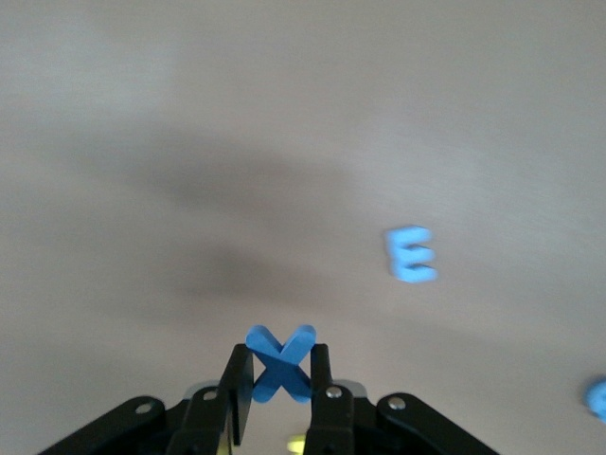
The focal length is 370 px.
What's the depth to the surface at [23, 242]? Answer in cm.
26.9 centimetres.

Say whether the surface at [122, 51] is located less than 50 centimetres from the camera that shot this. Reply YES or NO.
YES.

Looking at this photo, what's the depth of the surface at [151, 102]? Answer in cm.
24.9 centimetres.

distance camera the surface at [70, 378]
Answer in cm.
28.2 centimetres.

